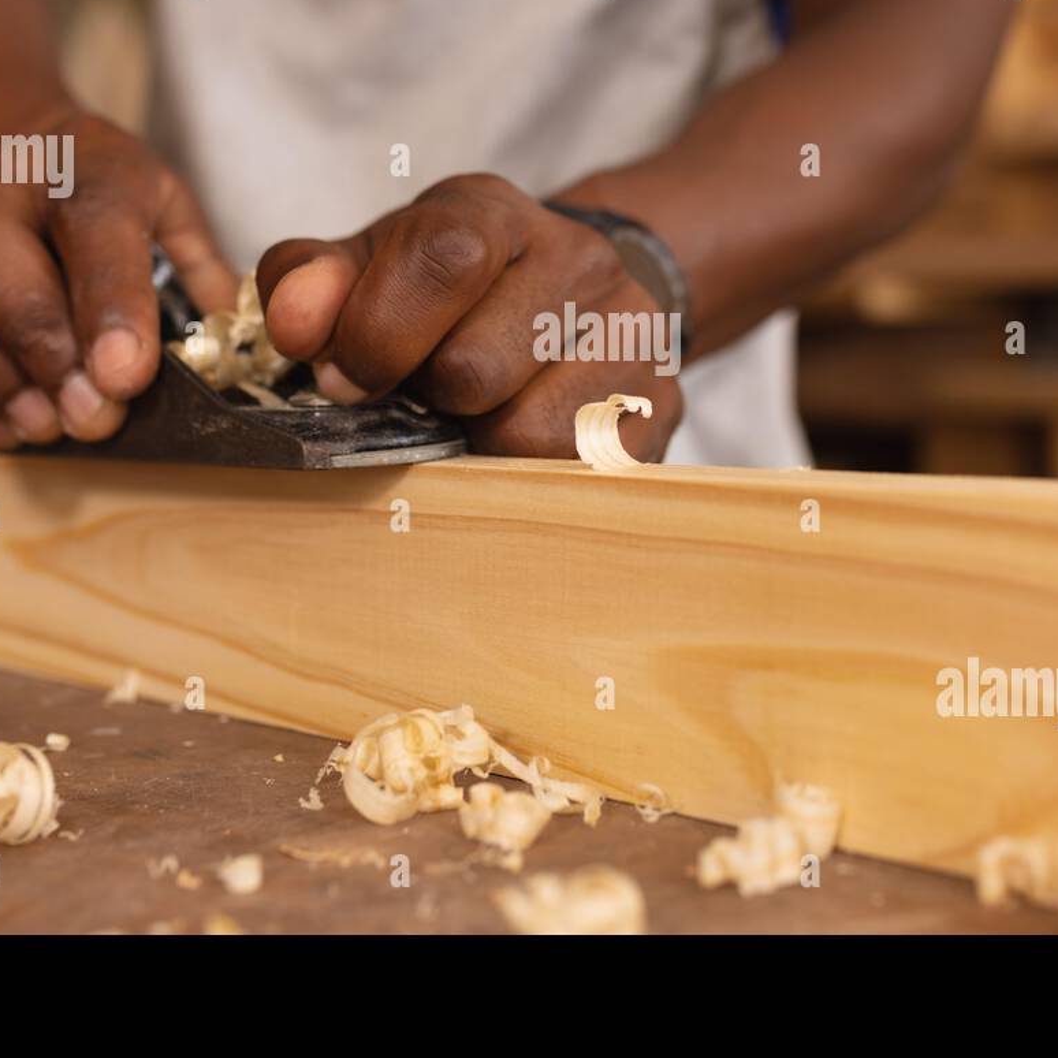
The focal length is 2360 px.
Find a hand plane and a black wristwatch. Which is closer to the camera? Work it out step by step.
Hand plane: pixel (257, 412), depth ≈ 77.9 cm
Black wristwatch: pixel (641, 260), depth ≈ 87.3 cm
Comparison: 77.9 < 87.3
Closer: hand plane
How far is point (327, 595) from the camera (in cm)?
80.6
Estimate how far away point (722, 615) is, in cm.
70.3
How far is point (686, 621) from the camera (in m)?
0.711
